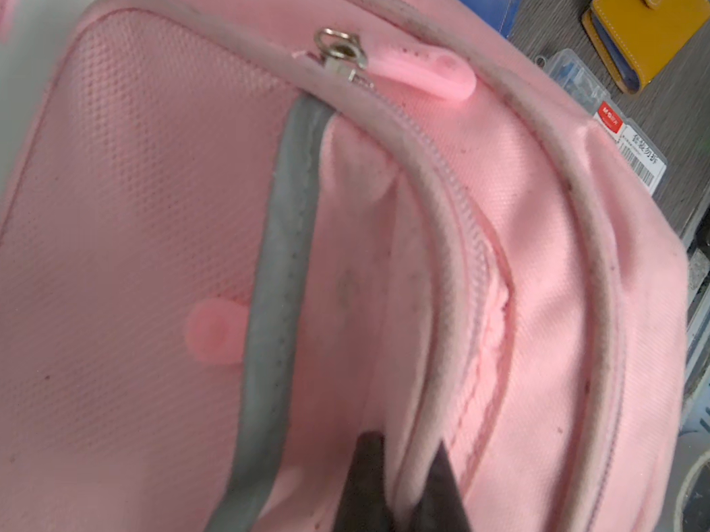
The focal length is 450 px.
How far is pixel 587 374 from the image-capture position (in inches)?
3.65

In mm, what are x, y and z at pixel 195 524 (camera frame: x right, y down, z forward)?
(-36, 55, 117)

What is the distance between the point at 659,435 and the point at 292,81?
0.368 ft

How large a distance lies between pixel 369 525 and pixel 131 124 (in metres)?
0.10

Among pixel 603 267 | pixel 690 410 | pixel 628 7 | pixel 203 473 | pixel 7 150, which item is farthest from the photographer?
pixel 690 410

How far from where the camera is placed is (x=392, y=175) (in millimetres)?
85

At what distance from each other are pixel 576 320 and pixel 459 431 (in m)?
0.03

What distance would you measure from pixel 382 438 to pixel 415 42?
0.07 m

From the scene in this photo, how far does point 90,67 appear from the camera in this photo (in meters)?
0.12

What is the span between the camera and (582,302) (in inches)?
3.61

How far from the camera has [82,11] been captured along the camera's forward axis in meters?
0.13

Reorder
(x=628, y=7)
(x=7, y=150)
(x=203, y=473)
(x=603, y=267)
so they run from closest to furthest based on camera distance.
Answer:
(x=603, y=267), (x=203, y=473), (x=7, y=150), (x=628, y=7)

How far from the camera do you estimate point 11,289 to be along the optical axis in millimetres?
137

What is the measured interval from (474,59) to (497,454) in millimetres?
76

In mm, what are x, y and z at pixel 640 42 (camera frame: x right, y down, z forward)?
(221, -162, 315)

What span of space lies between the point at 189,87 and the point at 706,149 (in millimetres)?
432

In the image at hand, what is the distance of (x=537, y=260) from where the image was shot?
90mm

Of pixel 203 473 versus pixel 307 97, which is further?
pixel 203 473

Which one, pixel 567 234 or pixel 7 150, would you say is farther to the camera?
pixel 7 150

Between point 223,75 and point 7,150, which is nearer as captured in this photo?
point 223,75

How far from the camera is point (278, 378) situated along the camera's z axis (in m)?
0.10

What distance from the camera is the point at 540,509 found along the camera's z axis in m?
0.09

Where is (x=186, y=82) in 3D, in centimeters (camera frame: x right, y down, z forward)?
(-4.0, -4.2, 10.8)
